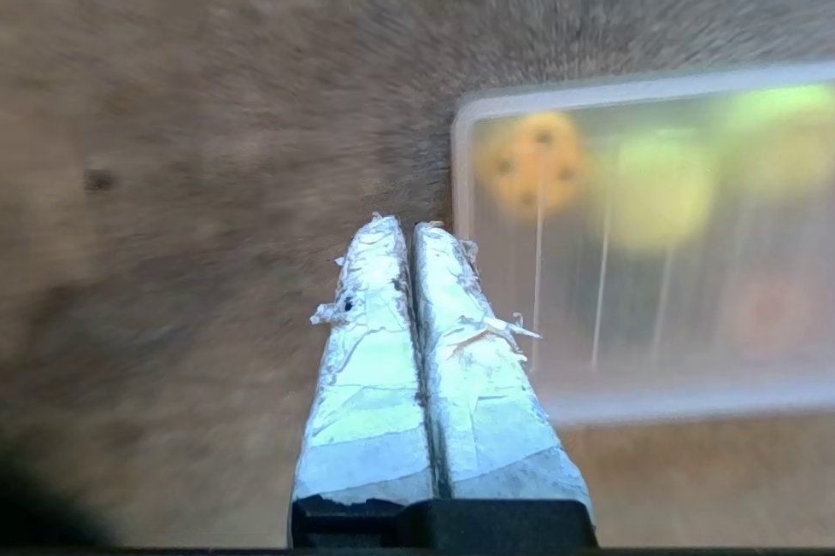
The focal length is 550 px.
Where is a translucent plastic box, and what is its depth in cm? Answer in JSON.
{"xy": [682, 201], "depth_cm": 27.9}
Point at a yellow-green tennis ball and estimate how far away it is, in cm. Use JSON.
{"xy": [788, 125], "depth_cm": 25.8}
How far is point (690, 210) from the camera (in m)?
0.28
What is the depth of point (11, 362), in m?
0.40
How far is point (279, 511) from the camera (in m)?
0.47
